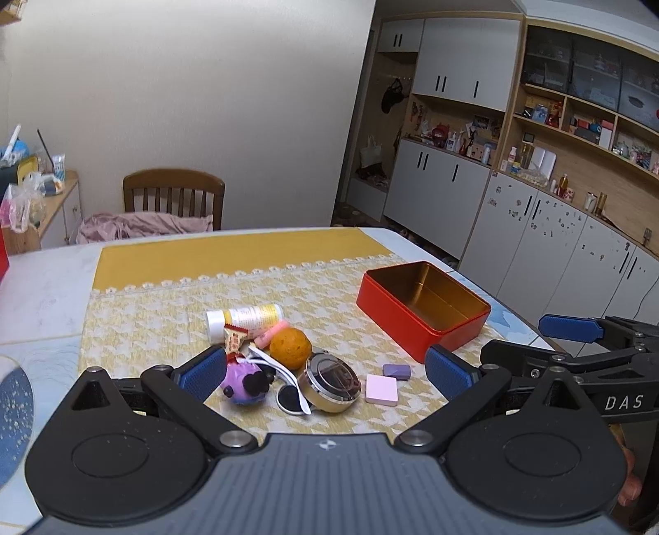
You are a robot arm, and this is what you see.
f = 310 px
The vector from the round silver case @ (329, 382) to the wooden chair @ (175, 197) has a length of 1126 mm.
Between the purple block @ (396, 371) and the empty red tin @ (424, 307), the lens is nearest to the purple block.
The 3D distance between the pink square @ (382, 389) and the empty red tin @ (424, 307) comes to 267 mm.
